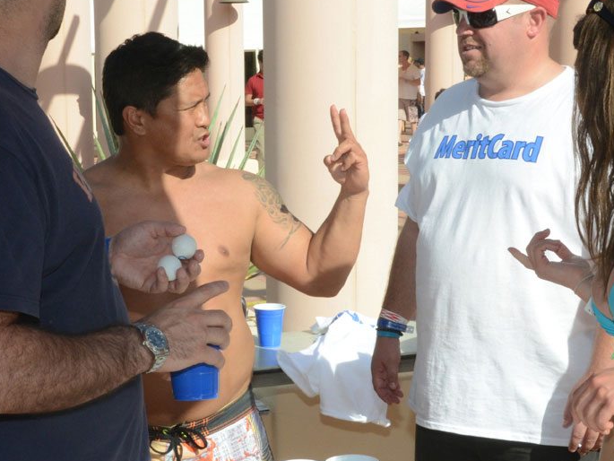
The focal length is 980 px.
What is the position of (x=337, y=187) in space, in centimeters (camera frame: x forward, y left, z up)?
(437, -13, 19)

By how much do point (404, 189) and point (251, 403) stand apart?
0.86 m

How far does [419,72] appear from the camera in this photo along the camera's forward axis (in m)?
20.2

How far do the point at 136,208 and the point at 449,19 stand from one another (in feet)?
40.9

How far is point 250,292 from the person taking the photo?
8565 millimetres

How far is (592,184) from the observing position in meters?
2.16

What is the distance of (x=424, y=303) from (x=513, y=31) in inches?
33.1

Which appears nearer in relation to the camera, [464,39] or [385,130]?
[464,39]

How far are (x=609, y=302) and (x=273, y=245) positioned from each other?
1293 mm

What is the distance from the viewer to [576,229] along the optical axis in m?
2.73

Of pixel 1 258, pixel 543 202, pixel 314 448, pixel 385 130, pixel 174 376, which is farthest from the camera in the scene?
pixel 385 130

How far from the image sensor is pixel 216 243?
9.76 feet

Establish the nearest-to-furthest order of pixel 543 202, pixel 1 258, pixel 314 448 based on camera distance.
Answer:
pixel 1 258 → pixel 543 202 → pixel 314 448

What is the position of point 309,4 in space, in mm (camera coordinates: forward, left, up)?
(4239, -10, 968)

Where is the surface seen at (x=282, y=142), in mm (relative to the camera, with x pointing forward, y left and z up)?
(4361, 108, 391)

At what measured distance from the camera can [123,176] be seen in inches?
119

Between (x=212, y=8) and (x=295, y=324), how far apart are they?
11.2 metres

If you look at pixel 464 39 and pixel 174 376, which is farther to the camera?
pixel 464 39

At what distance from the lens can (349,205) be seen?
9.77ft

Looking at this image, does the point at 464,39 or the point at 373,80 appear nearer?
the point at 464,39

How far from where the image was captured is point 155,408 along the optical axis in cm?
277

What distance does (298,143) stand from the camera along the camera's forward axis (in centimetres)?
432

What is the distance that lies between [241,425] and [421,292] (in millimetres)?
678
